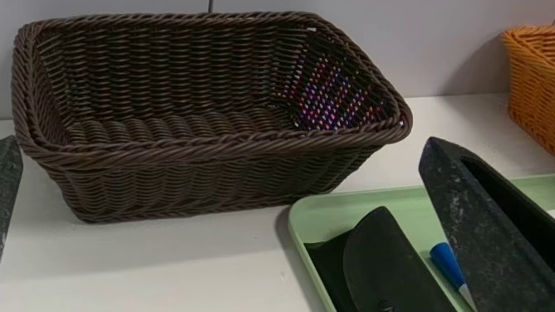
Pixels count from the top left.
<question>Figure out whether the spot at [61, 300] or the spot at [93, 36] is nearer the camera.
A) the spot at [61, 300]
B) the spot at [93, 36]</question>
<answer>A</answer>
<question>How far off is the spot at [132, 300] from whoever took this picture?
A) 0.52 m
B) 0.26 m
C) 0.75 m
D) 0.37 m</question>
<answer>D</answer>
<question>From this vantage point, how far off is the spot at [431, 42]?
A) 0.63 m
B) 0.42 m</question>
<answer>A</answer>
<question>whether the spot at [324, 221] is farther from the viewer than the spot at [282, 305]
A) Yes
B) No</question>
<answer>A</answer>
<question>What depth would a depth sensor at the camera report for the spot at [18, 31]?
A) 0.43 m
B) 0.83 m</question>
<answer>A</answer>
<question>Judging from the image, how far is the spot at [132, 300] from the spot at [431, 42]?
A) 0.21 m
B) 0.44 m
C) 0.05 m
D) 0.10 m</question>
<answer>B</answer>
